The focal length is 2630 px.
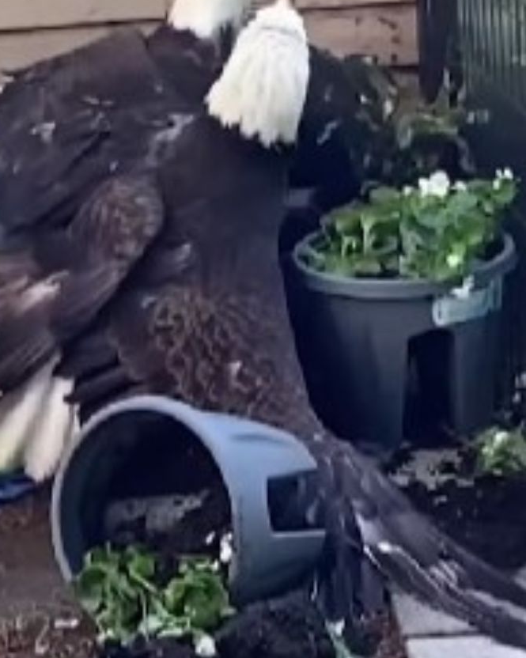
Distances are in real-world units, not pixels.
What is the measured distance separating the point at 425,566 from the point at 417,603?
0.26 feet

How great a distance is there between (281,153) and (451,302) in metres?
0.42

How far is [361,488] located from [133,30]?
1668mm

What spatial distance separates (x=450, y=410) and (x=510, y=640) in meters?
1.03

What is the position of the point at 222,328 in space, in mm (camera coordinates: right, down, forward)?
(-69, -1, 4489)

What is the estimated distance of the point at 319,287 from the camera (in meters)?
4.93

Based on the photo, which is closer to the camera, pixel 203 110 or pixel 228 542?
pixel 228 542

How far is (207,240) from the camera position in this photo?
15.6ft

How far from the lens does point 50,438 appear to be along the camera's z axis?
4.85m

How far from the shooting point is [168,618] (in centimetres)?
410

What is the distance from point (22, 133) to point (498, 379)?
1033 millimetres

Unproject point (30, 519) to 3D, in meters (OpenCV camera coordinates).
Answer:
(-0.43, 0.35, 4.85)

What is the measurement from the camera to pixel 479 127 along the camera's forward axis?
5489mm

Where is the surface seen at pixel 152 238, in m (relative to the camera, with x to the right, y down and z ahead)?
(-0.20, -0.16, 4.71)

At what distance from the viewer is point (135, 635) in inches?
161

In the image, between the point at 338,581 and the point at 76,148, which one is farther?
the point at 76,148

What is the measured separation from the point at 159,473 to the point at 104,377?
10.1 inches

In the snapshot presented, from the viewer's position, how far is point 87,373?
4.64 meters

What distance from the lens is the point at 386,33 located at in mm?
6034

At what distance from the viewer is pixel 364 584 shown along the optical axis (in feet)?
13.8
